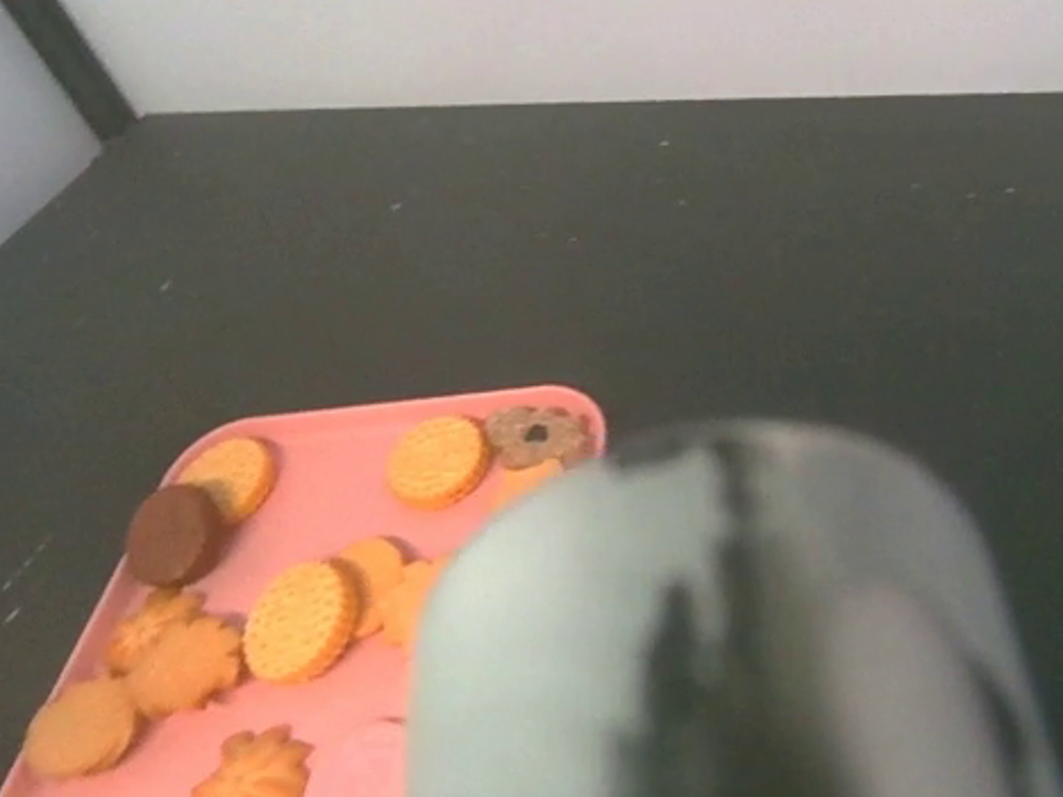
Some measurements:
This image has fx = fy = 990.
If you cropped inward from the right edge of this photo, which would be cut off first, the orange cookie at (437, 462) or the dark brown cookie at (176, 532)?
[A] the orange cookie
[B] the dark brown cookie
A
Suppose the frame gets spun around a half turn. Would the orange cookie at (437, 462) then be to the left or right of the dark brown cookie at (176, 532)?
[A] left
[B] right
A
